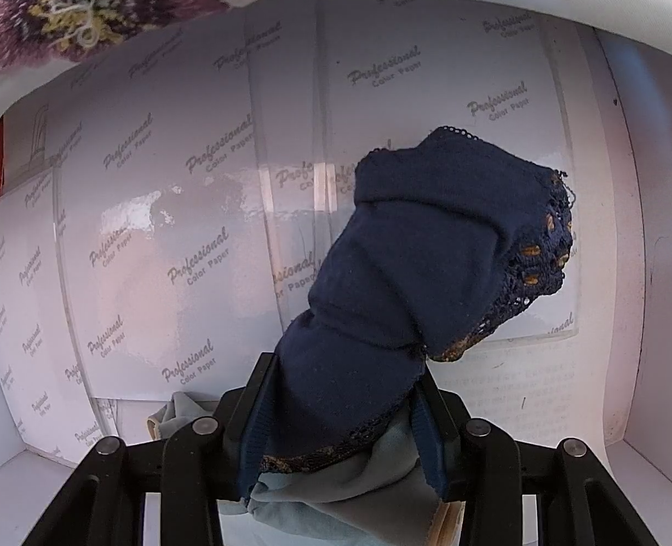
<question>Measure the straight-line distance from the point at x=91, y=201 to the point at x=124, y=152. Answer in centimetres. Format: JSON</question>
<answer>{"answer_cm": 3}</answer>
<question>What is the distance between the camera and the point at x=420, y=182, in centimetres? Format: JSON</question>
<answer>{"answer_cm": 9}</answer>
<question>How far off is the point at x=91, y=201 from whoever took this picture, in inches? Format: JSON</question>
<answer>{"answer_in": 6}</answer>
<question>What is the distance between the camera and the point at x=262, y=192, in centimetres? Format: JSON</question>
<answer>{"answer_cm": 14}</answer>
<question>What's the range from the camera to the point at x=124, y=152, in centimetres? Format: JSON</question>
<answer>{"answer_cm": 14}</answer>
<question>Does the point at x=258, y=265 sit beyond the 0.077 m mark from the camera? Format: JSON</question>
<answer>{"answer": true}</answer>
